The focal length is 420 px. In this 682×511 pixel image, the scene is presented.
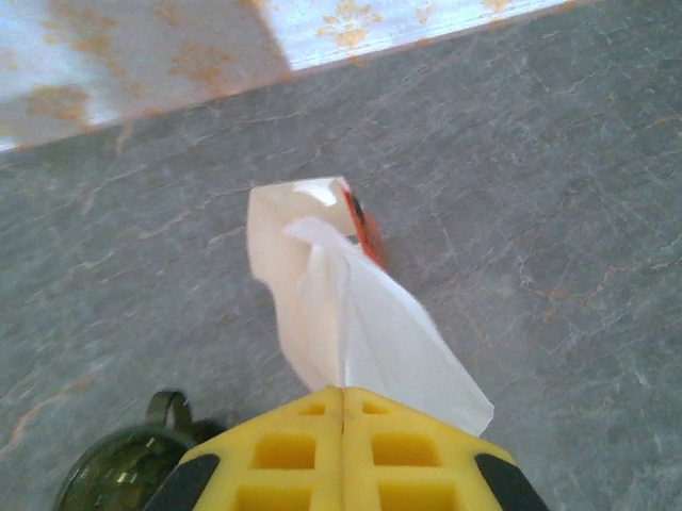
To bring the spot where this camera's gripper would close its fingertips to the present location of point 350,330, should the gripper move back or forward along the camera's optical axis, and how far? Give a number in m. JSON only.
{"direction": "forward", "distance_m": 0.035}

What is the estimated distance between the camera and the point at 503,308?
12.64 inches

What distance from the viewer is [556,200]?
0.342m

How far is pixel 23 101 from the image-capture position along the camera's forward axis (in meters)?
0.384

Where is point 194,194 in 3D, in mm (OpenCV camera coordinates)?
(-141, -54, 387)

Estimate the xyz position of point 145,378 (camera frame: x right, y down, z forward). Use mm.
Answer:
(-164, 104, 340)

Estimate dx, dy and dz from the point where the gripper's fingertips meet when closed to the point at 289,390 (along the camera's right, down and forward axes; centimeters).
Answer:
(-4.4, 7.2, 23.0)

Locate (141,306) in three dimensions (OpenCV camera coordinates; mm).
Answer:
(-177, 47, 360)

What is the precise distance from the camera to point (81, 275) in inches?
14.84

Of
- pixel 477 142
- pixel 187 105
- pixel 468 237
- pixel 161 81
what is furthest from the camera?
pixel 187 105

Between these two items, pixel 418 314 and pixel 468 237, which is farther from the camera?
pixel 468 237

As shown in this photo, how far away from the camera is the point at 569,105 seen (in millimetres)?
366

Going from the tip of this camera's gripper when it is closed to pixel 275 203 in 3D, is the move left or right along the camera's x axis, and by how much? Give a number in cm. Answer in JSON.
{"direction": "left", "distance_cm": 3.9}

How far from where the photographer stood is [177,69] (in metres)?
0.387

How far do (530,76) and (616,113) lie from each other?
0.081 meters

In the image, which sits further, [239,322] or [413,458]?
[239,322]

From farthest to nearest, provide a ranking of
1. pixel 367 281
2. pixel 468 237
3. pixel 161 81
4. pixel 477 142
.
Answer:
pixel 161 81
pixel 477 142
pixel 468 237
pixel 367 281

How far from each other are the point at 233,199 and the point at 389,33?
21.7 cm

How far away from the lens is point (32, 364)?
0.357m

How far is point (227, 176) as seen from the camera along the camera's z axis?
1.275 ft

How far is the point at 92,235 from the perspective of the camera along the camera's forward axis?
0.388m

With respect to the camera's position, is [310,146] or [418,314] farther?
[310,146]

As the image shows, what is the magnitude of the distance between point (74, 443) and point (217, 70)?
1.142 feet

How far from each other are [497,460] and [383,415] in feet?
0.070

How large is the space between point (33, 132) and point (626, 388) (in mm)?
576

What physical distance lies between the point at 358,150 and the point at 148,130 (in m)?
0.216

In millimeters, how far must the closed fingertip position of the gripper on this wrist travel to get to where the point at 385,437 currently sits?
24
